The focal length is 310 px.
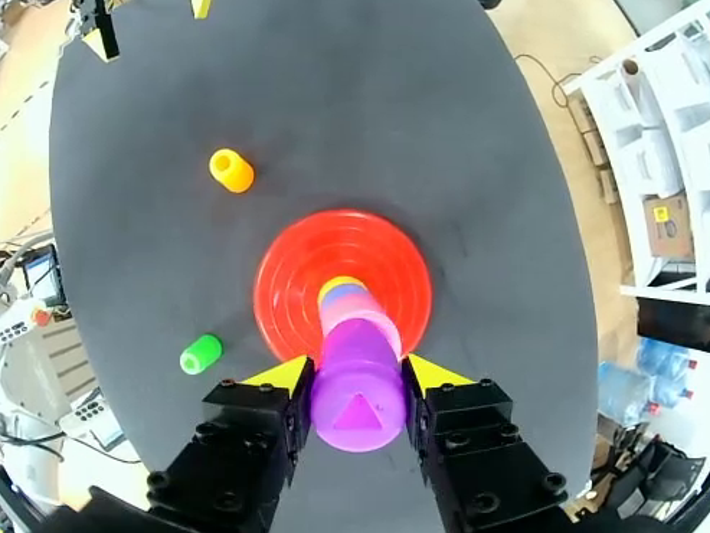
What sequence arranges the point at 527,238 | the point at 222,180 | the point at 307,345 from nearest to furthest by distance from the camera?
the point at 222,180, the point at 307,345, the point at 527,238

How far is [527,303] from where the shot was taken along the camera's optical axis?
1.023ft

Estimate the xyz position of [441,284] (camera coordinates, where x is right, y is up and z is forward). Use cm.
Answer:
(8.8, -1.9, 30.3)

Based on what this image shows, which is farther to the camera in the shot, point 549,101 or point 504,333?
point 549,101

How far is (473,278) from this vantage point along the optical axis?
1.001ft

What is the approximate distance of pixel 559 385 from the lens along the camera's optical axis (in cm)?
32.2

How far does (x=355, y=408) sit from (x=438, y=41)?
0.39m

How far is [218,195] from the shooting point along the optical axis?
28.2 centimetres

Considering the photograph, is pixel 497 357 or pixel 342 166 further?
pixel 497 357

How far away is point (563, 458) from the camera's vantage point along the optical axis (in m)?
0.33

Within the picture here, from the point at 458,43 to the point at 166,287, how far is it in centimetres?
44.7

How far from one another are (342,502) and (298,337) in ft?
0.79

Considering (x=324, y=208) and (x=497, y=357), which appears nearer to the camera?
(x=324, y=208)

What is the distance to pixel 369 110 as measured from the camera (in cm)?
28.9

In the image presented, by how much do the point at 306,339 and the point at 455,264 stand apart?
0.17 meters

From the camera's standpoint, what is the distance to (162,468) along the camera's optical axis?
0.29 metres

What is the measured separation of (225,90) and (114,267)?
0.24 metres

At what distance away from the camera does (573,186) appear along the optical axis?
1110mm

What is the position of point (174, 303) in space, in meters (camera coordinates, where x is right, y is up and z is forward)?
(-0.192, -0.041, 0.284)

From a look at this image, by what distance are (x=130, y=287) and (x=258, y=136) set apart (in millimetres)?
223

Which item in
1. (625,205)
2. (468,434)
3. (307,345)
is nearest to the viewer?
(468,434)

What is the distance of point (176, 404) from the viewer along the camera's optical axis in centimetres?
28.7

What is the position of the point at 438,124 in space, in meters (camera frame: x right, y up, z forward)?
(0.089, 0.153, 0.295)
